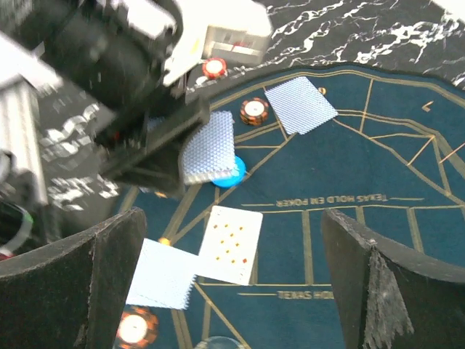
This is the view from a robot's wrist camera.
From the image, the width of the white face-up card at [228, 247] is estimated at 6.6 cm.
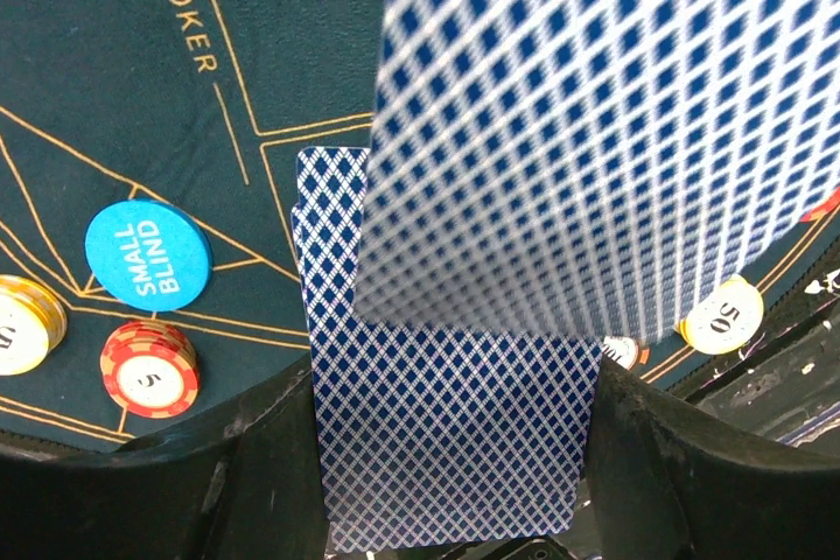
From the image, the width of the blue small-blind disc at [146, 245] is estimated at 5.1 cm.
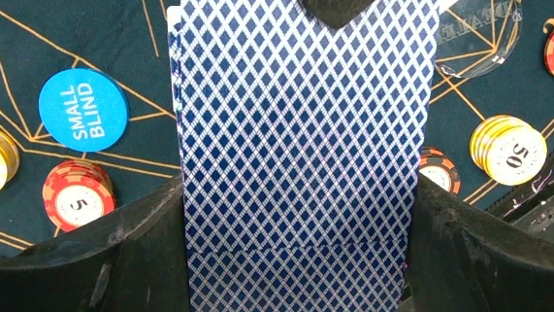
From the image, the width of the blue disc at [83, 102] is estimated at 5.0 cm.
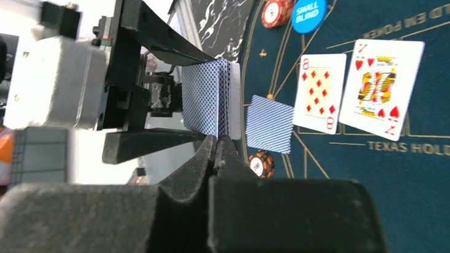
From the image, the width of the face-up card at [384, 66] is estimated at 6.1 cm.
